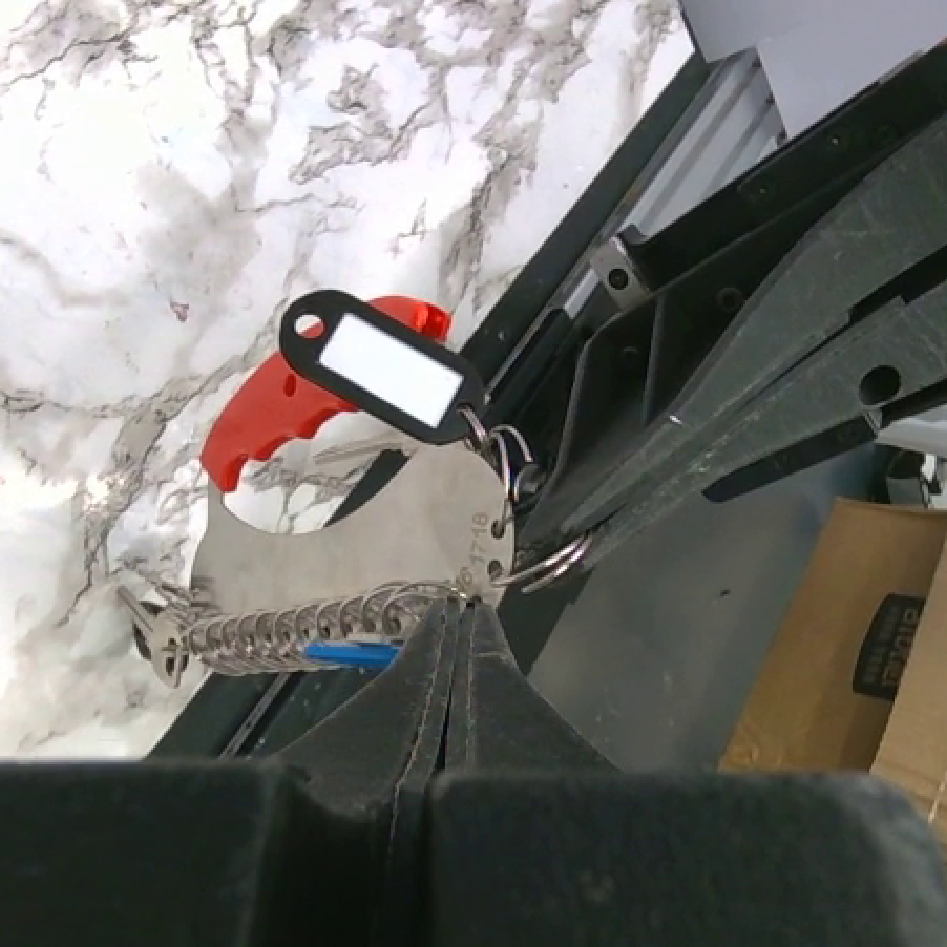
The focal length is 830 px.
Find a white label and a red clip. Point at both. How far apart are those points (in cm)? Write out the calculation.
White label: pixel (376, 362), depth ≈ 18.3 cm
Red clip: pixel (278, 408), depth ≈ 23.5 cm
Gap in the image plane ≈ 3.6 cm
Depth gap = 23.5 − 18.3 = 5.2 cm
Straight-line distance = √(gap in the image plane² + depth gap²) = √(3.6² + 5.2²) = 6.3 cm
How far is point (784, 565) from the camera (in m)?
0.680
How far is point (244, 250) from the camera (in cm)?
33.8
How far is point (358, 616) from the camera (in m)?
0.195
